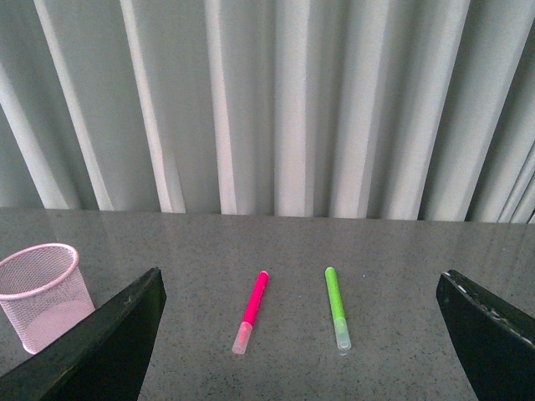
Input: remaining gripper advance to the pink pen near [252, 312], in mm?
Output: around 224 millimetres
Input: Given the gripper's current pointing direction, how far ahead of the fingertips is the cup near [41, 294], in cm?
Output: around 16.3 centimetres
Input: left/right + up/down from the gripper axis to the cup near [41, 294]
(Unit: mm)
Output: 235 millimetres left / 173 millimetres down
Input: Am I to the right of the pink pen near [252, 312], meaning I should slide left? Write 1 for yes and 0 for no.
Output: 1
